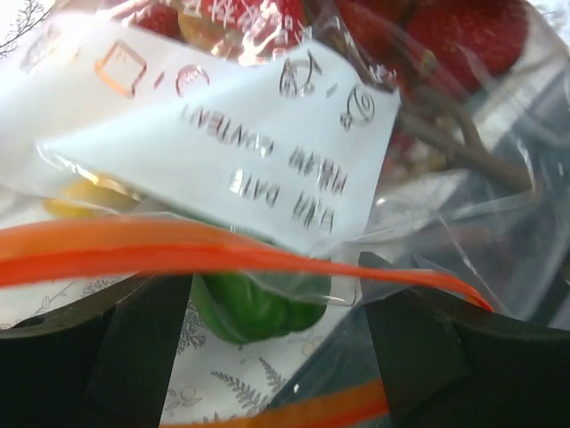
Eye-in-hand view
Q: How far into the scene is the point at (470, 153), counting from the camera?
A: I'd say 0.271 m.
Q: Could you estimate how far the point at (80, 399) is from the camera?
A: Looks like 0.068 m.
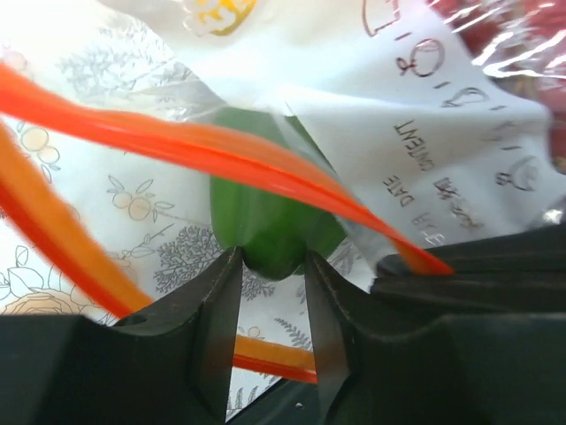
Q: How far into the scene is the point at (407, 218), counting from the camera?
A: I'd say 0.105 m.
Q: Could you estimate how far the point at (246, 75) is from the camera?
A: Looks like 0.087 m.
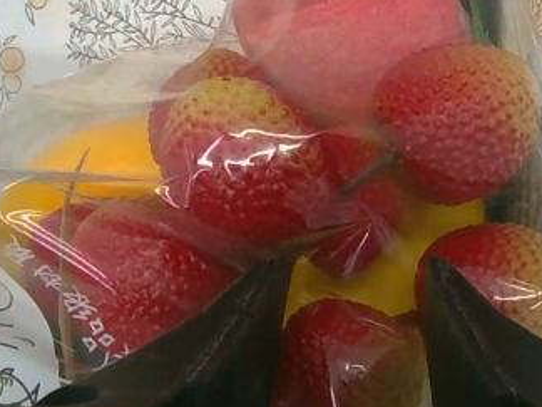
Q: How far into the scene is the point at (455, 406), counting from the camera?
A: I'd say 0.097 m.
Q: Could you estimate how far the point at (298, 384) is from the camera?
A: Looks like 0.138 m.
